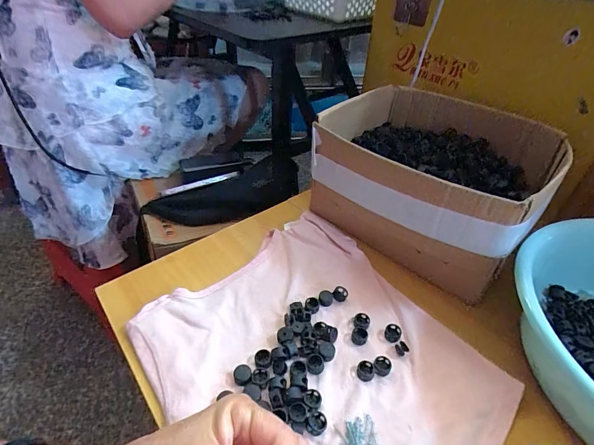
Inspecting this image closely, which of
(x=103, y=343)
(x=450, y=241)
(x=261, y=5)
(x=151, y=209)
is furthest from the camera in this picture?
(x=103, y=343)

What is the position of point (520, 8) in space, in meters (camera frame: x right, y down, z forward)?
(0.295, -0.283, 0.446)

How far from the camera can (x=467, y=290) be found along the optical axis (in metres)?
0.397

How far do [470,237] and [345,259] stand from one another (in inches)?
6.15

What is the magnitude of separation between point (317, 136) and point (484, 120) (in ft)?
0.859

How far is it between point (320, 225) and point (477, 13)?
367mm

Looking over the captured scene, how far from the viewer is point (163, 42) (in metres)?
1.333

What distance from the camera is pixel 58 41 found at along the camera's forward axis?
1.915ft

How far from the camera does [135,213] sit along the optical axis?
0.764 m

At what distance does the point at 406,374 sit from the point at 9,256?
1.311 metres

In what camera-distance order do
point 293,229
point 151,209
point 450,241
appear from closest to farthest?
point 450,241, point 293,229, point 151,209

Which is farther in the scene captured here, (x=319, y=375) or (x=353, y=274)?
(x=353, y=274)

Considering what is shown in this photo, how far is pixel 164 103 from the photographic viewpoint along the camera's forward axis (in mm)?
683

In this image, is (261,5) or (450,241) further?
(261,5)

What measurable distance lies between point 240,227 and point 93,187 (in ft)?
1.261

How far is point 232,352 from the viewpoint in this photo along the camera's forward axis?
349mm

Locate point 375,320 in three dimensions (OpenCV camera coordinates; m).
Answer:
(0.088, 0.110, 0.378)

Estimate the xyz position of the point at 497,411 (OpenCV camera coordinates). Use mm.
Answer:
(183, 174, 309)

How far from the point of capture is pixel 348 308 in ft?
1.281

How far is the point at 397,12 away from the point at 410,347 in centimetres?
52.9

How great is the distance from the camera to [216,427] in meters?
0.199

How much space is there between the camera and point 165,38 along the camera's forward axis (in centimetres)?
130.8

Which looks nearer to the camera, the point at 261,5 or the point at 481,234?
the point at 481,234
